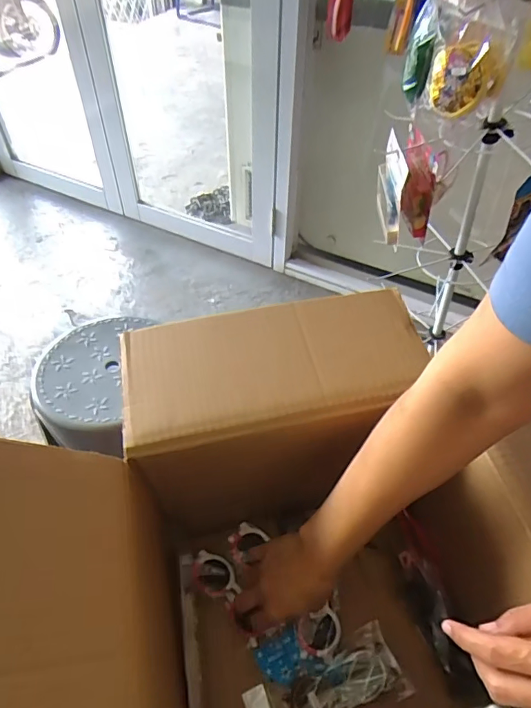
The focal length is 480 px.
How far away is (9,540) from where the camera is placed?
32.6 cm

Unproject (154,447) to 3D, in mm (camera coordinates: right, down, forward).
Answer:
(-102, 85, 441)

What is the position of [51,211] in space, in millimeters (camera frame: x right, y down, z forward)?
(-947, -633, 2140)

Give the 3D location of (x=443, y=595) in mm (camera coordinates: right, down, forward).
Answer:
(198, 270, 534)

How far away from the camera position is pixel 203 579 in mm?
577

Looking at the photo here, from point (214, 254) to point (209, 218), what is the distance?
0.927ft

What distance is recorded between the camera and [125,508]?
1.331 ft

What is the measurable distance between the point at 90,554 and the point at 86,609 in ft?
0.12

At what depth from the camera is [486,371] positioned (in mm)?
309

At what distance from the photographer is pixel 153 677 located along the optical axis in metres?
0.34

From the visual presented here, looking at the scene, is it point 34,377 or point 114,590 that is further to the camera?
point 34,377

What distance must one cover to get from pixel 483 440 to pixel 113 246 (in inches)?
74.79

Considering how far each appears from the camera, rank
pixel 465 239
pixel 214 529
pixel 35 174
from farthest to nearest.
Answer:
pixel 35 174
pixel 465 239
pixel 214 529

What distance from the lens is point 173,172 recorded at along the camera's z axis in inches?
93.69

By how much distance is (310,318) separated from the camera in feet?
1.73

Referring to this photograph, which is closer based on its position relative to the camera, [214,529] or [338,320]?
[338,320]

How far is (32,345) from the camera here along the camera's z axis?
1.57 meters

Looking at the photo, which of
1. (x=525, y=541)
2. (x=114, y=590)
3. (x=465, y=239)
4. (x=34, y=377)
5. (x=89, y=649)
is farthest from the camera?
(x=465, y=239)

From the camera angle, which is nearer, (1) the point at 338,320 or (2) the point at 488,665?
(2) the point at 488,665

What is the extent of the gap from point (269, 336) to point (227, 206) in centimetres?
175.7

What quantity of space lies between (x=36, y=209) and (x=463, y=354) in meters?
2.25

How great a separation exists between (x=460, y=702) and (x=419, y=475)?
315mm

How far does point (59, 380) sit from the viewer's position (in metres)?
0.87
